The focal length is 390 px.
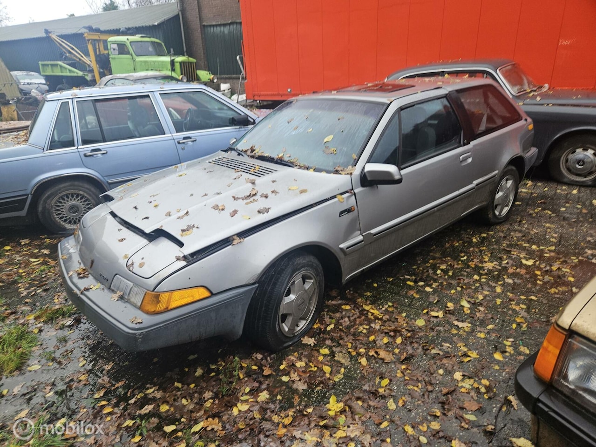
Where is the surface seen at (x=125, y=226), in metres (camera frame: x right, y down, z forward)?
(-1.29, 0.02, 2.89)

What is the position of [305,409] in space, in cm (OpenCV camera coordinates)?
(5, 121, 251)

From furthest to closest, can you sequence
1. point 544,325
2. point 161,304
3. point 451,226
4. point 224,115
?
point 224,115 → point 451,226 → point 544,325 → point 161,304

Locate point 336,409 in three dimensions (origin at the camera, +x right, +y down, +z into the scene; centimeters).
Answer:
(25, 120, 249)

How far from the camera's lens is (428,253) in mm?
4309

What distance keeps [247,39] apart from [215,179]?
8.22 metres

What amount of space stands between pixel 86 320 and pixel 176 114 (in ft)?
10.4

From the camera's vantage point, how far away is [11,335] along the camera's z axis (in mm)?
3266

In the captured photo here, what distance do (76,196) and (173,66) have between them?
44.8 ft

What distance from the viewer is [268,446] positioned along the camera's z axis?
229 cm

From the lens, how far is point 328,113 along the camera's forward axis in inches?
144

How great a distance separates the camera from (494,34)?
723cm

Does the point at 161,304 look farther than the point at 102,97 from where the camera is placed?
No

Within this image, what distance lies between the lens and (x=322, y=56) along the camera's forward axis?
9070 millimetres

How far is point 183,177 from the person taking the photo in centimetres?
350

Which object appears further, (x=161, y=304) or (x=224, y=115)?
(x=224, y=115)

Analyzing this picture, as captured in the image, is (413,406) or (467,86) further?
(467,86)

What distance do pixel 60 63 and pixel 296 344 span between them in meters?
24.0

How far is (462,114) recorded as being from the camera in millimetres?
3965

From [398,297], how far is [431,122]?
1.69m

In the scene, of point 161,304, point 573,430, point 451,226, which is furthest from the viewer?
point 451,226

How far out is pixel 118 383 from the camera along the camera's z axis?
277cm

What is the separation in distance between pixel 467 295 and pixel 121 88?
5003 millimetres
